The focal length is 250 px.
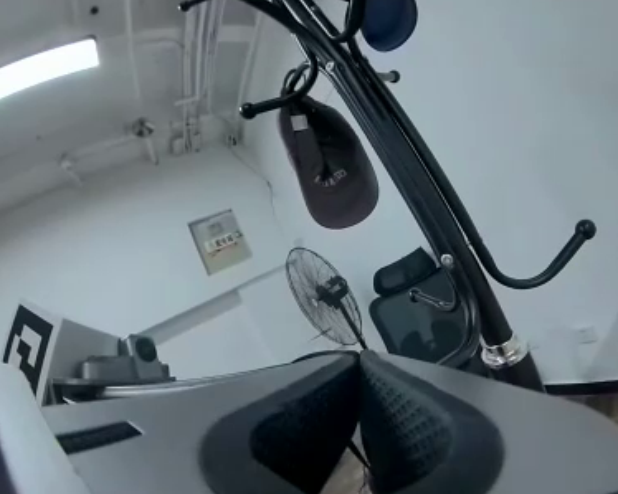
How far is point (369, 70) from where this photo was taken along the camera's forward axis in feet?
0.801

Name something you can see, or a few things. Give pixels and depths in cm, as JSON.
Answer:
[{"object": "wall panel", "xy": [223, 238], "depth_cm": 257.0}]

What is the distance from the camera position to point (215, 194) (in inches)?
105.34

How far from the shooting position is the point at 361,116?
0.812 ft

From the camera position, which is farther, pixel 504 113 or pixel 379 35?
pixel 504 113

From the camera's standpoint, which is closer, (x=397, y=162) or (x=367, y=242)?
(x=397, y=162)

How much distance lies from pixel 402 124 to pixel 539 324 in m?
1.211

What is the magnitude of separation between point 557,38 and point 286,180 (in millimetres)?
2226

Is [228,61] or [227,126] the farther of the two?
[227,126]

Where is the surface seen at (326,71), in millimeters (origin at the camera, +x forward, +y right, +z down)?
(257, 14, -206)

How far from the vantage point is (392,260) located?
152.6cm

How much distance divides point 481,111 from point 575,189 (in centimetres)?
46.4

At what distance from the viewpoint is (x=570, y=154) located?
52.4cm

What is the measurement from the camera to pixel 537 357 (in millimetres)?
870

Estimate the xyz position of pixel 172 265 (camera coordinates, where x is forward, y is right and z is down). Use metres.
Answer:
(2.336, -1.306, 0.180)

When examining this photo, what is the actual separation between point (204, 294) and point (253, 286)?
48.2cm

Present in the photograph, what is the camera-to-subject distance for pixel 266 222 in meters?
2.760

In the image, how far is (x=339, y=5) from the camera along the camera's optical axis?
3.660ft
